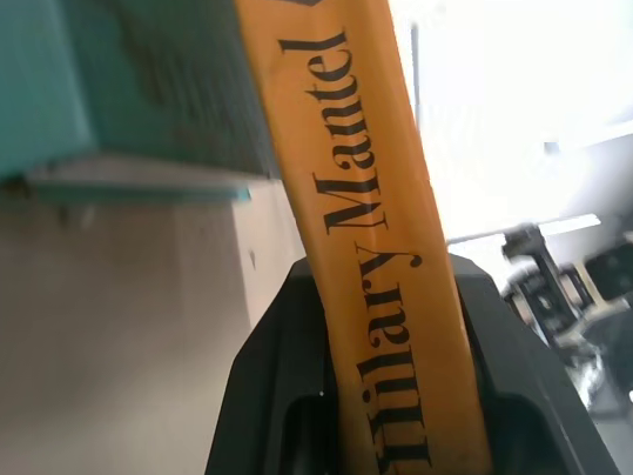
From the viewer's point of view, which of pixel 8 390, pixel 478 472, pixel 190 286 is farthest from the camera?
pixel 190 286

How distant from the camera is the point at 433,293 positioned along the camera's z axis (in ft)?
0.190

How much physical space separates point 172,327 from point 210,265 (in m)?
0.044

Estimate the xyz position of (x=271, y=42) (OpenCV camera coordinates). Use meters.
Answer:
(-0.006, -0.025, 0.060)

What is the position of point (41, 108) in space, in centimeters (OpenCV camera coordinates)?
(-3.7, -1.8, 6.4)

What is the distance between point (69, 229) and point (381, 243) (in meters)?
0.079

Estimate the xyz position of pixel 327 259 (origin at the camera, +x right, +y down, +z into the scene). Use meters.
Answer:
(0.001, 0.003, 0.060)

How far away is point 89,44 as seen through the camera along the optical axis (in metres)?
0.066

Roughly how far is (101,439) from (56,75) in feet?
0.249

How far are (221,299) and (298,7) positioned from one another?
0.453 ft

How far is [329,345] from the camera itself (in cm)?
6.6

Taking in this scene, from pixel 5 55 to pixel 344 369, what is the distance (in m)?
0.063

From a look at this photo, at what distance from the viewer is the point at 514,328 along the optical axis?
2.62 inches

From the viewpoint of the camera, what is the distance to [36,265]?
9.4cm

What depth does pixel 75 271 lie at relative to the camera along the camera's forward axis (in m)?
0.104

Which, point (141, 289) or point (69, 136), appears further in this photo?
point (141, 289)

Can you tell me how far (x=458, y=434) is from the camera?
5.9 centimetres

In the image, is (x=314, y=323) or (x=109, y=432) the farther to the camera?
(x=109, y=432)

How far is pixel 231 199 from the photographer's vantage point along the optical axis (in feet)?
0.720

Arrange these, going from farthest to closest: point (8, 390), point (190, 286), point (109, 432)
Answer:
1. point (190, 286)
2. point (109, 432)
3. point (8, 390)

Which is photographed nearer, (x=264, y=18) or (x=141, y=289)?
(x=264, y=18)

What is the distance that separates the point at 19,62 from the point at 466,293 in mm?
72

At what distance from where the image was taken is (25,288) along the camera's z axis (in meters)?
0.090
